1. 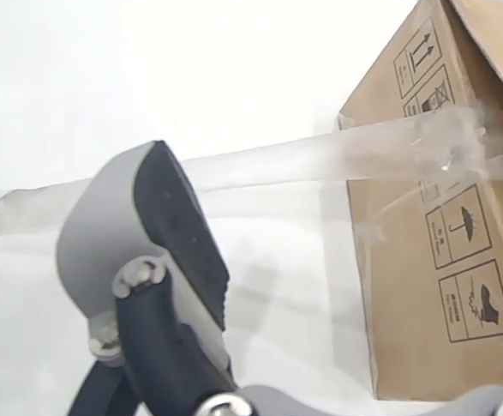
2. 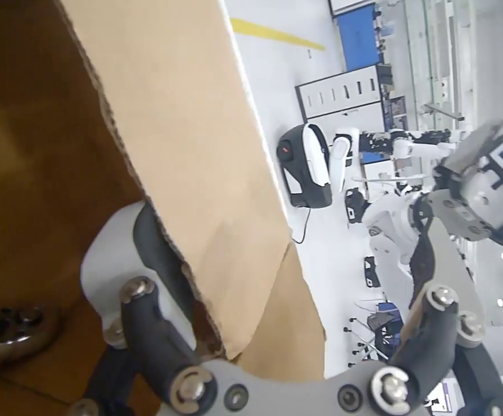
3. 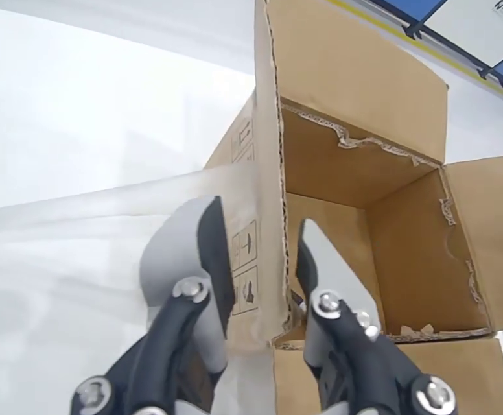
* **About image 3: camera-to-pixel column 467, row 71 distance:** 313.8cm
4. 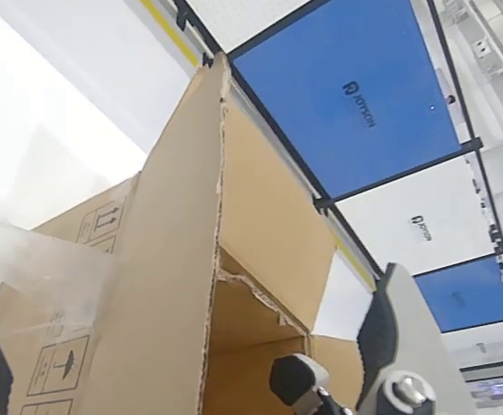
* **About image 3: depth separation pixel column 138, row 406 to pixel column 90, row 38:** 37.9cm
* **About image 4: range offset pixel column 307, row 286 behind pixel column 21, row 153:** 9.5cm
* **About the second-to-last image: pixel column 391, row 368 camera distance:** 7.3cm
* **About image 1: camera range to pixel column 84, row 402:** 9.3cm
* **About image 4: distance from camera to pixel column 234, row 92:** 274.8cm
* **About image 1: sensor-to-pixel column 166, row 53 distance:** 35.7cm
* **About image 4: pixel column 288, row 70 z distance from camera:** 265.3cm
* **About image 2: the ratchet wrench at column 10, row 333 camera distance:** 17.8cm
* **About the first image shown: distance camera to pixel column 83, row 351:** 27.7cm
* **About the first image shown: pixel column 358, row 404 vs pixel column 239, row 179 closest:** Pixel column 239, row 179
